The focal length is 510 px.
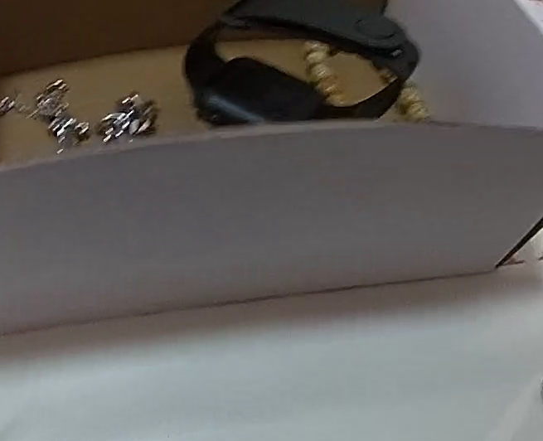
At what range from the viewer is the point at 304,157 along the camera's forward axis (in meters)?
0.092

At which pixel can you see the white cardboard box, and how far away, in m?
(157, 228), 0.101 m

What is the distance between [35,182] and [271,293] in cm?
7.8

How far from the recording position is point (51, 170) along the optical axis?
0.258 feet

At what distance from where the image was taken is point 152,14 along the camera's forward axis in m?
0.185

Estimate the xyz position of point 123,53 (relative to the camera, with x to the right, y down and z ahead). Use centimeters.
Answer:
(-5.7, -7.1, 19.5)

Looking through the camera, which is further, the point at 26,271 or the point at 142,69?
the point at 142,69

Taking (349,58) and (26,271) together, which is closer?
(26,271)

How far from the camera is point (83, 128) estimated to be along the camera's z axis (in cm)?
17.0

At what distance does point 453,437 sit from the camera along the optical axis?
5.09 inches

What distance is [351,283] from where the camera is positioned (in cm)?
14.6

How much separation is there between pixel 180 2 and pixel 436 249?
0.129m

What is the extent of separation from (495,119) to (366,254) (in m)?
0.067

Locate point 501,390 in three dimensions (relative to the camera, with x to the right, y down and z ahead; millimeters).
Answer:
(73, 47, 139)

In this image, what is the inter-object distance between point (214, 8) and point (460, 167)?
0.418 ft

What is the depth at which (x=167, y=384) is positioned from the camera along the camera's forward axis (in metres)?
0.127

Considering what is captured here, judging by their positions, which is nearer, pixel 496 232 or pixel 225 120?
pixel 496 232

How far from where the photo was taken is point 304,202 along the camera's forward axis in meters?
0.105

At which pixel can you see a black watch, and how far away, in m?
(270, 88), 0.169 m
